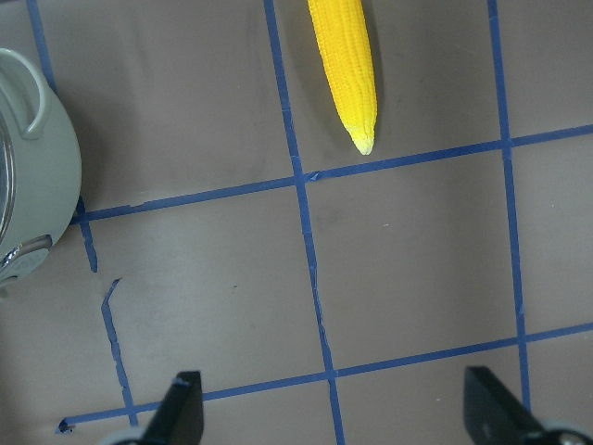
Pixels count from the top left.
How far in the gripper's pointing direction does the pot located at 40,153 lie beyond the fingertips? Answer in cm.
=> 22
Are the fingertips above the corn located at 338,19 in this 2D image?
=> No
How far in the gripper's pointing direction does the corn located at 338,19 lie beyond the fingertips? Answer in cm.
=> 28
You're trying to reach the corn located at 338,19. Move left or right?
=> right
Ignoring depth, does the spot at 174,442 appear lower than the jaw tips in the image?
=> Yes
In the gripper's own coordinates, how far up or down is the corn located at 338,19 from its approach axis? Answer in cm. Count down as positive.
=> -23
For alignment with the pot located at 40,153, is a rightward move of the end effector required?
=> No
